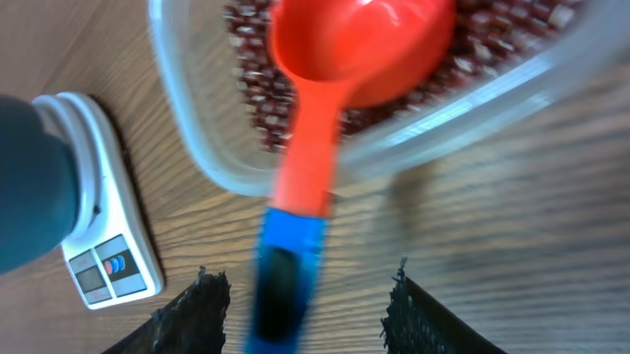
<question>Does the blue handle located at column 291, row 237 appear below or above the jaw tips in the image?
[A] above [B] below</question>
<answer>[A] above</answer>
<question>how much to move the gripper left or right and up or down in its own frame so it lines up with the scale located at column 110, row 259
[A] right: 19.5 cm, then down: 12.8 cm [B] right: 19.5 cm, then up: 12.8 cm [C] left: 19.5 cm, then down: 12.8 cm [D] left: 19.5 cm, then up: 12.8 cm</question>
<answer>[C] left: 19.5 cm, then down: 12.8 cm</answer>
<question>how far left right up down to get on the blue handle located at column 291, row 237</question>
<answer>left: 0.5 cm, then up: 2.0 cm</answer>
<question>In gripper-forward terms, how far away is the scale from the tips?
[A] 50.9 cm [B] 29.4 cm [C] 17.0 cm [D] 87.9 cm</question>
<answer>[C] 17.0 cm</answer>
